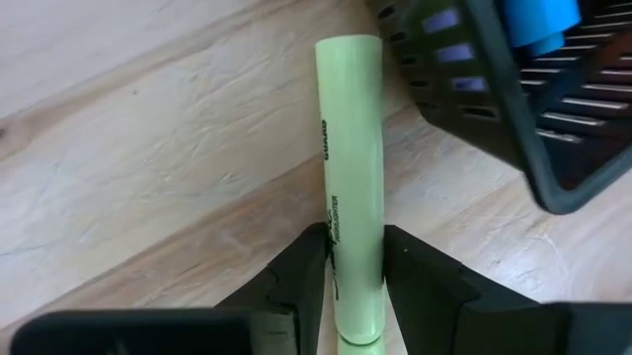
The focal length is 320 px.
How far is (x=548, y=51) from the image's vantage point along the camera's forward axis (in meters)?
0.084

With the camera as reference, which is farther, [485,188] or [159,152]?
[485,188]

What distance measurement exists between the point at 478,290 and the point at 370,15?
0.236 ft

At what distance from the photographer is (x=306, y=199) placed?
96mm

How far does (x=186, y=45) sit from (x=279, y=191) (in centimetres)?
4.5

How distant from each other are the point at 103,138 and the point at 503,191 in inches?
5.02

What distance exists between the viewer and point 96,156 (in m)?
0.081

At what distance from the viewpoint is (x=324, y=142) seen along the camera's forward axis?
3.54 inches

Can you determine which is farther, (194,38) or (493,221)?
(493,221)

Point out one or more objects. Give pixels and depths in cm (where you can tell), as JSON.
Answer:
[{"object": "pale yellow-green highlighter", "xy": [352, 138], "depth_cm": 8.5}, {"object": "black mesh tray", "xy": [513, 128]}]

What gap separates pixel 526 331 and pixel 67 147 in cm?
10.1

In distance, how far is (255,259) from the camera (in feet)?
0.317

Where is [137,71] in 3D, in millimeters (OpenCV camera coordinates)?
(-44, -27, 77)

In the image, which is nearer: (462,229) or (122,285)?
(122,285)

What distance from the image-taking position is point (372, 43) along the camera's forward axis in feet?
0.263

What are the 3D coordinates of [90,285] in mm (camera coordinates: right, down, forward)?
(-64, 29, 89)

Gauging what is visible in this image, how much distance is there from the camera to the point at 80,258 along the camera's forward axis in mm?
86

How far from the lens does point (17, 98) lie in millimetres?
74
